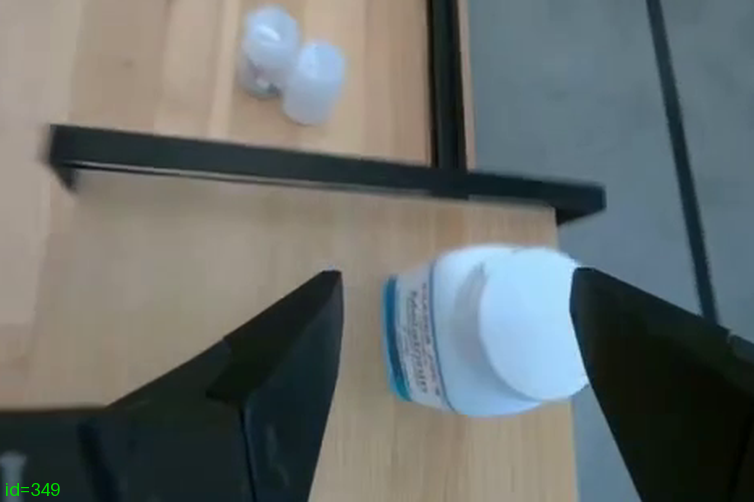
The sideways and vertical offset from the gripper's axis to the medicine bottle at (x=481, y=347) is 7 mm right and 22 mm down.
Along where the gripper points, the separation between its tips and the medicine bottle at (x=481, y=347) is 15 mm.
